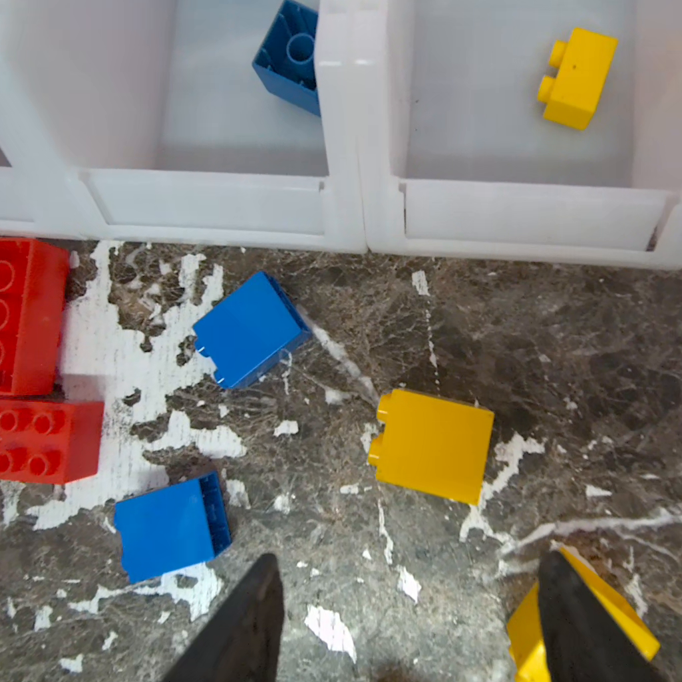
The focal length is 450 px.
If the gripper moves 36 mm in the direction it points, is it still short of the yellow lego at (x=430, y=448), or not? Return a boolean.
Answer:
true
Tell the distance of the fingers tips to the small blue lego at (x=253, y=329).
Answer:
126 mm
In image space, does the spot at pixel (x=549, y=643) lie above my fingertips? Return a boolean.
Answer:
false
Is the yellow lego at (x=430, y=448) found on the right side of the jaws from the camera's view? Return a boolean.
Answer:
true
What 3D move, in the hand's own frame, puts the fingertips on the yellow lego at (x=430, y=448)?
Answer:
right by 10 mm, down by 25 mm, forward by 66 mm
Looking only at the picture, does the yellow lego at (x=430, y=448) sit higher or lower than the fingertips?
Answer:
higher
